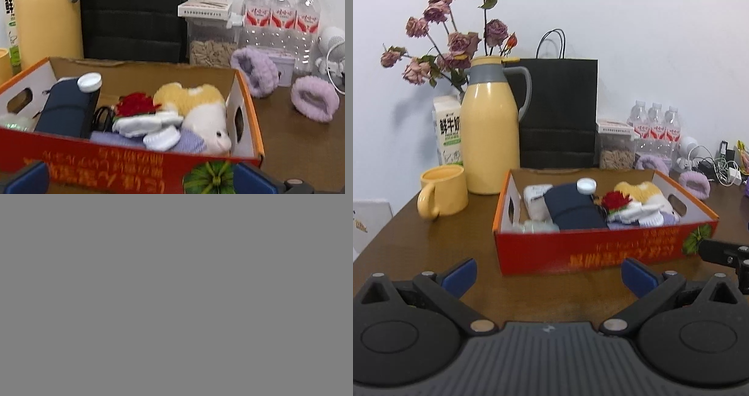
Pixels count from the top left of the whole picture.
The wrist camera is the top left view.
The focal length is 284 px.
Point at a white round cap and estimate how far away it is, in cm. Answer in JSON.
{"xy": [89, 82], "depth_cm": 34.1}
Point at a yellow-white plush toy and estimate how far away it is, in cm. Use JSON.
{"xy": [198, 103], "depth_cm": 35.8}
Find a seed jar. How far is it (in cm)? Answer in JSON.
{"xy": [212, 34], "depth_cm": 55.4}
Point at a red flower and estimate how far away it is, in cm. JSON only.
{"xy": [134, 105], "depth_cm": 33.7}
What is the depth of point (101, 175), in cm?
26.6
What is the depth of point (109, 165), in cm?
25.8
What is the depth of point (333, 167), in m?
0.30
